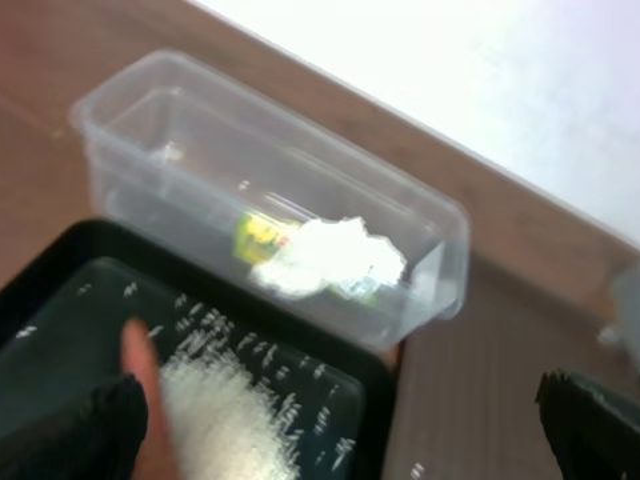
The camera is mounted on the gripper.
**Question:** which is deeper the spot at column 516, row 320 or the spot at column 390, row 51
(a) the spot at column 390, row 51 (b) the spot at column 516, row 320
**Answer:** a

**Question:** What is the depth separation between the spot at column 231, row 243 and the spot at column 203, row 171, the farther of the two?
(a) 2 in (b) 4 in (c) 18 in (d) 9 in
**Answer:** b

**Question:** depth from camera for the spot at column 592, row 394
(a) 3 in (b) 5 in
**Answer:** a

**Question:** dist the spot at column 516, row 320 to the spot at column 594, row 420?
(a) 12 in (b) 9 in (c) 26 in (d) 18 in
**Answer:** d

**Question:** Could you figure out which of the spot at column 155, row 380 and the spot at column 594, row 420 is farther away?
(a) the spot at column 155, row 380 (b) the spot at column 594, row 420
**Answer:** a

